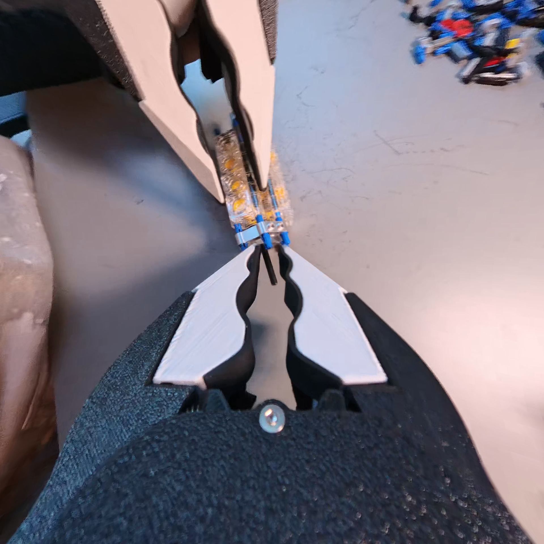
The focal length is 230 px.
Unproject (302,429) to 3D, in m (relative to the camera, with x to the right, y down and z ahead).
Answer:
(0.007, 0.034, 0.050)

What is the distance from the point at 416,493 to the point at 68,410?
0.711 feet

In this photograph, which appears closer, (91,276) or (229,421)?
(229,421)

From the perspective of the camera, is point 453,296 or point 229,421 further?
point 453,296

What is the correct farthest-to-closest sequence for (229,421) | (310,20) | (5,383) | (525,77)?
1. (310,20)
2. (525,77)
3. (5,383)
4. (229,421)

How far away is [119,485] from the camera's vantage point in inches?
1.66

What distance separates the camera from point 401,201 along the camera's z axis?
18.0 centimetres

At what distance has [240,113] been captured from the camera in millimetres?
128

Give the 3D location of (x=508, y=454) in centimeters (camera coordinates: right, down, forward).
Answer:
(14.4, 11.1, 13.9)

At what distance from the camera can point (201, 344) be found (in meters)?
0.074

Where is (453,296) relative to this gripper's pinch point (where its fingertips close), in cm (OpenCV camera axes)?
(12.8, 3.2, 0.9)

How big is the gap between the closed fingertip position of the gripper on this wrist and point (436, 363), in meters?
0.134

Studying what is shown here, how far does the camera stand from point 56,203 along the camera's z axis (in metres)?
0.202

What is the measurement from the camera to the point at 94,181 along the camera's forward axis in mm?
204

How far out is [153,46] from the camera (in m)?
0.105

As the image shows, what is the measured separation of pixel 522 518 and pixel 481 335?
0.333ft

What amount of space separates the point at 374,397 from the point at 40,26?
366 mm

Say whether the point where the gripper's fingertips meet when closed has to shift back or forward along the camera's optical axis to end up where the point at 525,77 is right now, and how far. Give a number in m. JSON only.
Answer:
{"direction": "forward", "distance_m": 0.040}

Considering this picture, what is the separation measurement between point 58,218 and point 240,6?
8.23 inches

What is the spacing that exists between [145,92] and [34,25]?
0.699ft

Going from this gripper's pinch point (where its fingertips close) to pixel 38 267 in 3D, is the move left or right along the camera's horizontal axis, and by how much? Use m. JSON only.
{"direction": "left", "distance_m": 0.169}

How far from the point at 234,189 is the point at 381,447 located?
0.476 feet

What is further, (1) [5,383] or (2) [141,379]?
(1) [5,383]

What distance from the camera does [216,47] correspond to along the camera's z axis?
0.120 m

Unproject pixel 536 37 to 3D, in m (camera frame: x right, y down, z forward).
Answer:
(0.235, -0.208, 0.203)

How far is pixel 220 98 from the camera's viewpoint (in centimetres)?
21.5

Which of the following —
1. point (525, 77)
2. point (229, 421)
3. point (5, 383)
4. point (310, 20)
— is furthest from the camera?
point (310, 20)
